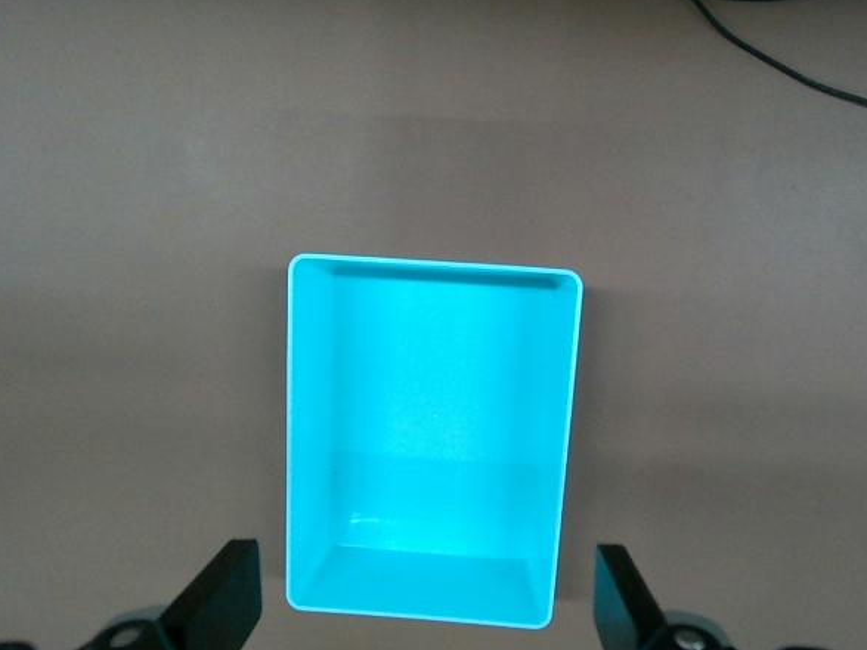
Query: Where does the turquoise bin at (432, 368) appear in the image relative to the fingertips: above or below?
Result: above
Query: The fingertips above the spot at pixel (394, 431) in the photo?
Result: no
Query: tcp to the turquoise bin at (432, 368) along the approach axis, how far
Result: 41.0 centimetres
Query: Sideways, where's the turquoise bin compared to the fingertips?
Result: left 2.4 centimetres
